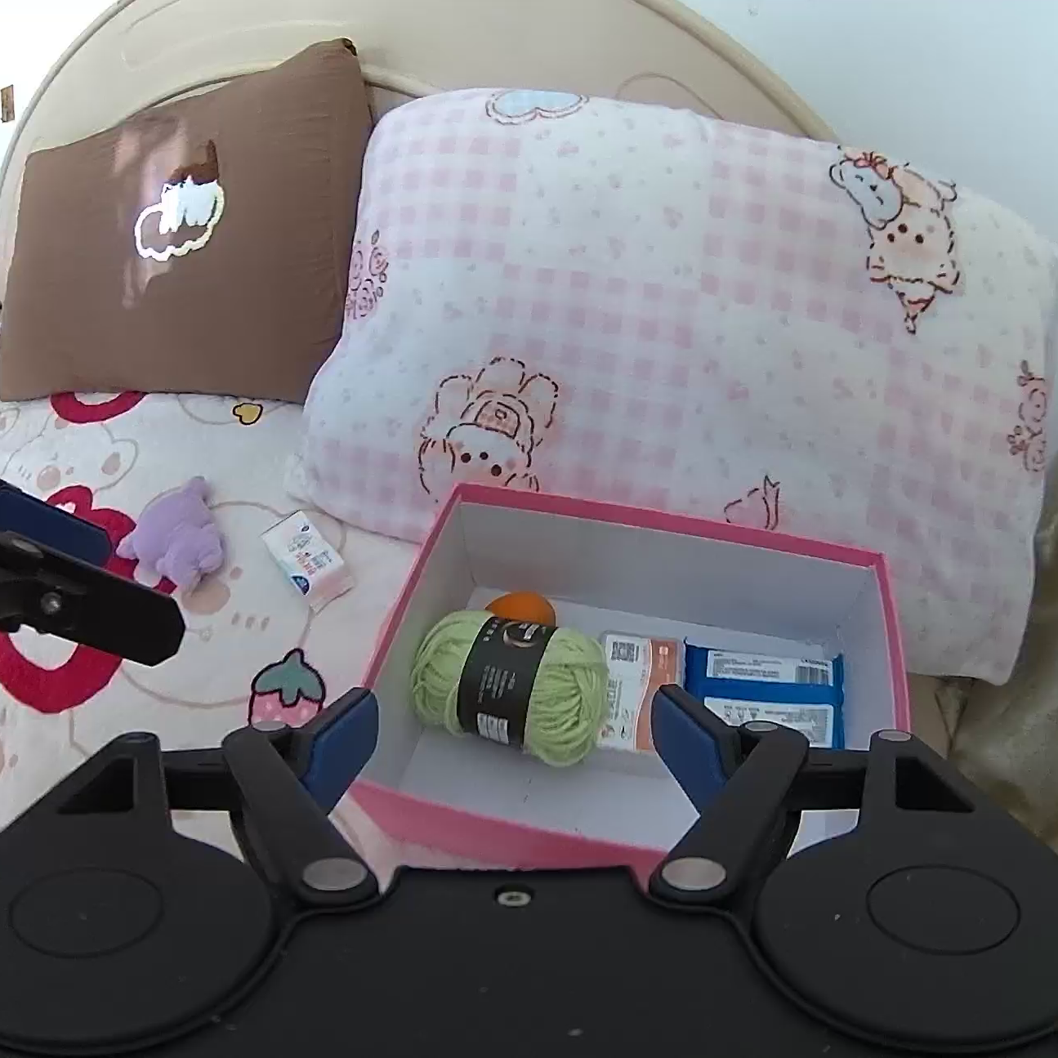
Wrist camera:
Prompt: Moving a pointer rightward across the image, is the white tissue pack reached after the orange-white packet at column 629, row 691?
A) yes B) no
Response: B

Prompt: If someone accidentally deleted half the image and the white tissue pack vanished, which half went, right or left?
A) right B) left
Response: B

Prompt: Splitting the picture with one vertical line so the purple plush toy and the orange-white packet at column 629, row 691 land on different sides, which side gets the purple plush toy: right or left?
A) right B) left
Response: B

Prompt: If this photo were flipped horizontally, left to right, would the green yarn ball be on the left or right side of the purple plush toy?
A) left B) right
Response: A

